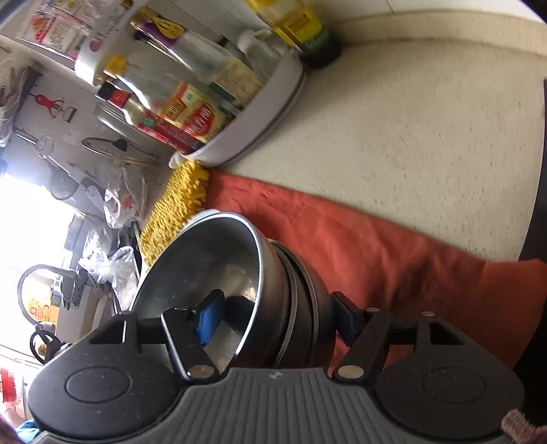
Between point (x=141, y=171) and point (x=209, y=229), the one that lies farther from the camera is point (x=141, y=171).
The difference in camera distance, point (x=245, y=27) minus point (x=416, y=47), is nineteen centimetres.
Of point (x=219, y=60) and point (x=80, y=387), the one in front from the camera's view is point (x=80, y=387).
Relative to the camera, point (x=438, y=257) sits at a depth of fifteen centimetres.
